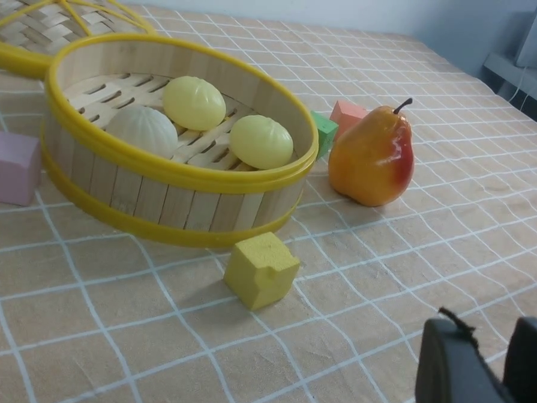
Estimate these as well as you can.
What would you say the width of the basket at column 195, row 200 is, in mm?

about 191 millimetres

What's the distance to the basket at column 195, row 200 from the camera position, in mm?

about 374 millimetres

